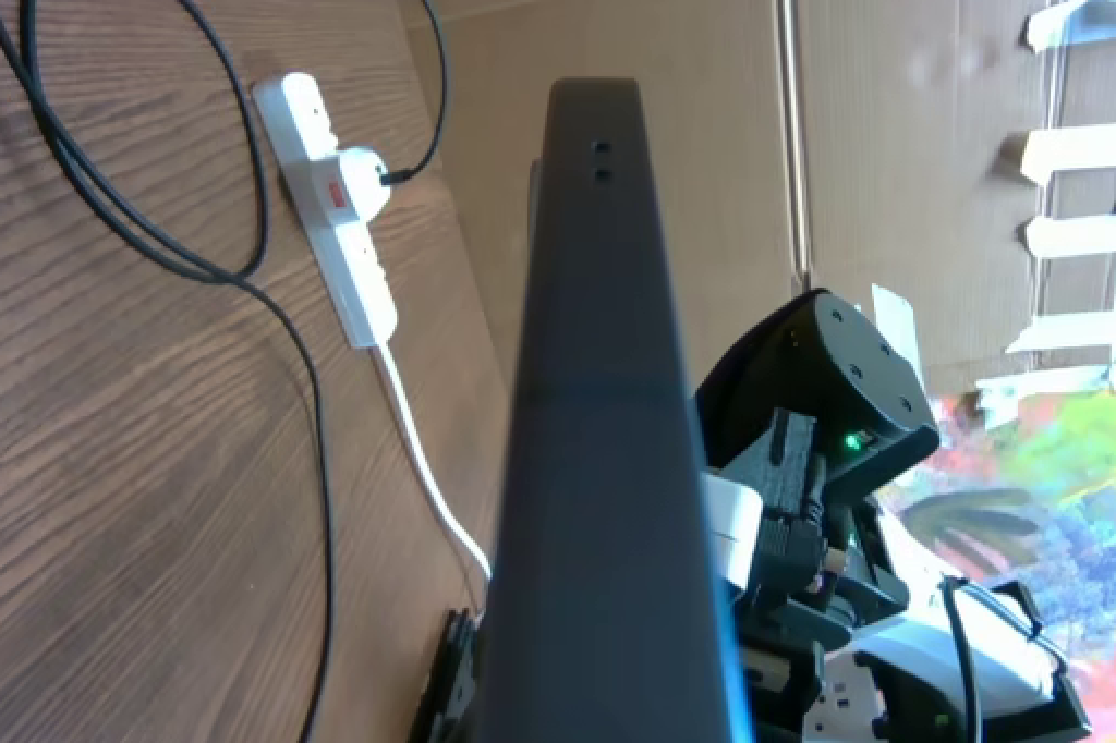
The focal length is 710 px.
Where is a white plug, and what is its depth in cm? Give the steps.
Location: (341, 195)
Edge pixels: (296, 73), (393, 325)
Apparent span = √((393 - 296)² + (325 - 73)²) = 270 px
Real span ≈ 20.1 cm
Distance = focal length · real span / apparent span = 710 · 20.1 / 270 = 52.9 cm
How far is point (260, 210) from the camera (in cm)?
47.7
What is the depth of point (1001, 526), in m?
1.142
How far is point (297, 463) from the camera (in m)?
0.474
